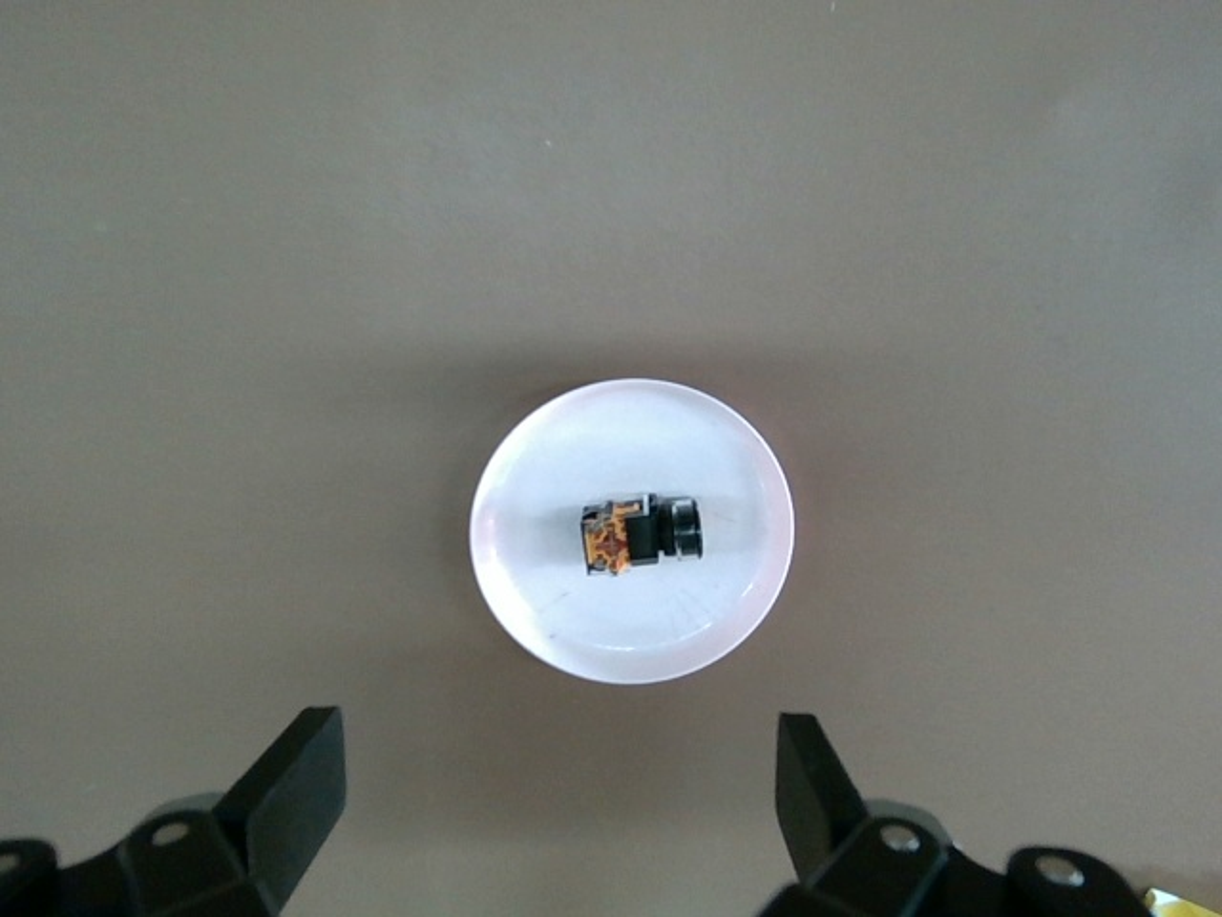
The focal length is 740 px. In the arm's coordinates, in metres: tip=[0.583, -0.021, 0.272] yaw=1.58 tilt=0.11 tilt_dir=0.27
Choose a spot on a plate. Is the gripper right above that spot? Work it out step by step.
Plate: pixel (562, 476)
Where the gripper would land: (578, 461)
Offset right in the picture ~ -0.009 m
Offset up in the picture ~ -0.009 m
Picture right, in the arm's axes = (cos(yaw), sin(yaw)) = (cos(1.58), sin(1.58)) = (-0.009, 1.000)
Picture up, in the arm's axes = (-sin(yaw), cos(yaw)) = (-1.000, -0.009)
Move = offset right * picture right + offset up * picture up = -0.009 * (-0.009, 1.000) + (-0.009) * (-1.000, -0.009) = (0.009, -0.009) m
Target = tip + move = (0.583, -0.021) + (0.009, -0.009) = (0.592, -0.030) m
Distance to move = sqrt(0.009**2 + (-0.009)**2) = 0.013 m
Lined up (within 0.02 m)? 0.013 < 0.02, so yes
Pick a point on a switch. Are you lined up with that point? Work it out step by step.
Switch: pixel (638, 532)
Where the gripper would land: (578, 461)
Offset right in the picture ~ 0.033 m
Offset up in the picture ~ -0.034 m
Picture right, in the arm's axes = (cos(yaw), sin(yaw)) = (cos(1.58), sin(1.58)) = (-0.009, 1.000)
Picture up, in the arm's axes = (-sin(yaw), cos(yaw)) = (-1.000, -0.009)
Move = offset right * picture right + offset up * picture up = 0.033 * (-0.009, 1.000) + (-0.034) * (-1.000, -0.009) = (0.034, 0.033) m
Target = tip + move = (0.583, -0.021) + (0.034, 0.033) = (0.617, 0.012) m
Distance to move = sqrt(0.034**2 + 0.033**2) = 0.047 m
Lined up (within 0.02 m)? 0.047 >= 0.02, so no
